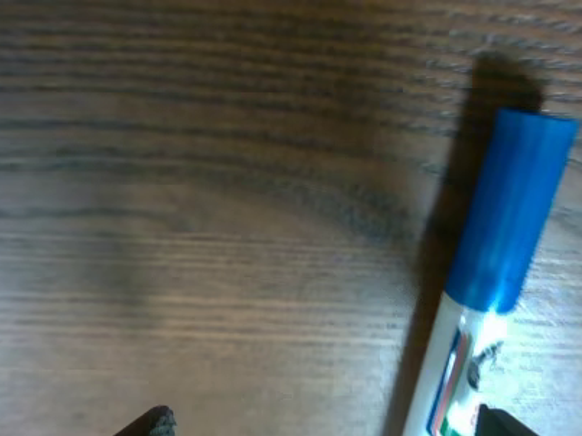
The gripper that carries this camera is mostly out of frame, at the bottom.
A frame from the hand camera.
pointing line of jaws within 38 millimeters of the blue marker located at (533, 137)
no
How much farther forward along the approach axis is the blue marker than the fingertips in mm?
12 millimeters
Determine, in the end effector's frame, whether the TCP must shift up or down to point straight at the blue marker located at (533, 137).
up
